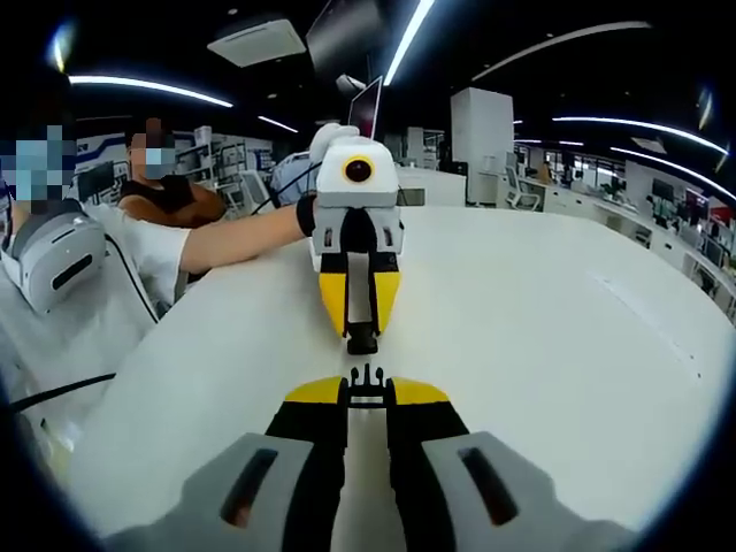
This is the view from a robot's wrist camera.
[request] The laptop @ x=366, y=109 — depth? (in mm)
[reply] approximately 700 mm
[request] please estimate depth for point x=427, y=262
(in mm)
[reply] approximately 313 mm
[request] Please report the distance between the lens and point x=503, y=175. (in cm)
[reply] approximately 309.3 cm
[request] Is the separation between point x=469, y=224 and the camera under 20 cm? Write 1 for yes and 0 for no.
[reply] 0
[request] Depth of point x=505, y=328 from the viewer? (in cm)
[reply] approximately 18.4 cm
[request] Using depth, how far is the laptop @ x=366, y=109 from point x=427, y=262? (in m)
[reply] approximately 0.687 m
